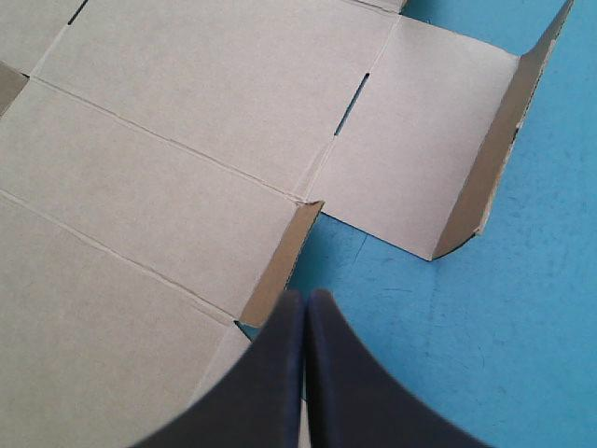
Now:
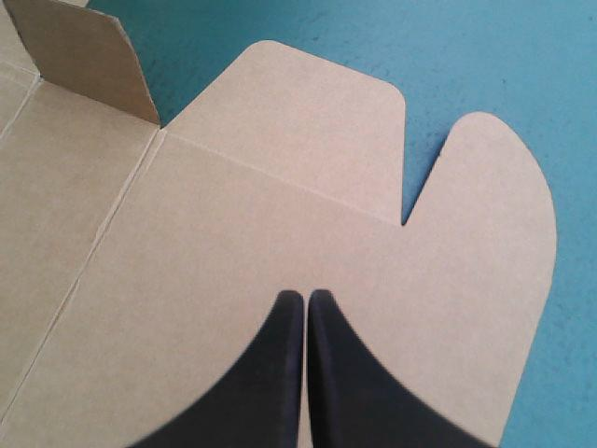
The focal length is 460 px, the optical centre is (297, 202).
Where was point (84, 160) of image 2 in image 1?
[88, 156]
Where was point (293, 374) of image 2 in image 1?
on the gripper
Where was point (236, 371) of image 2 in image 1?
on the gripper
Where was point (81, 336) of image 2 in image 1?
[105, 296]
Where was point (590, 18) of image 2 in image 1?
out of view
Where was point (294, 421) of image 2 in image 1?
on the gripper
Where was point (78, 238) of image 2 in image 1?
[92, 219]
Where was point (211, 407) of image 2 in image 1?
on the gripper
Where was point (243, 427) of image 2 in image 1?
on the gripper
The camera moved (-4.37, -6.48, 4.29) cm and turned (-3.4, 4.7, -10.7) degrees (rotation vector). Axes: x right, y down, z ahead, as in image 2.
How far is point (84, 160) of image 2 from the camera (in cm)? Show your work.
In image 1: (88, 156)
Lens distortion: small
With the camera's turn undone = (88, 156) rotated by (3.4, -4.7, 10.7) degrees = (54, 82)
Parallax in y = 82 − 160 = -78 px
Pixels from centre = 82 − 202 = -120 px
Depth = (focal length × move down − pixels from centre × move ahead) ÷ parallax = (460 × (-6.48) − (-120) × 4.29) ÷ (-78) = (-2980.8 − (-514.8)) ÷ (-78) = -2466 ÷ (-78) = 31.6 cm
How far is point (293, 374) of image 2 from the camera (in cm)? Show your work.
In image 1: it moves with the camera, so can't triangulate
Estimated depth ≈ 8.1 cm
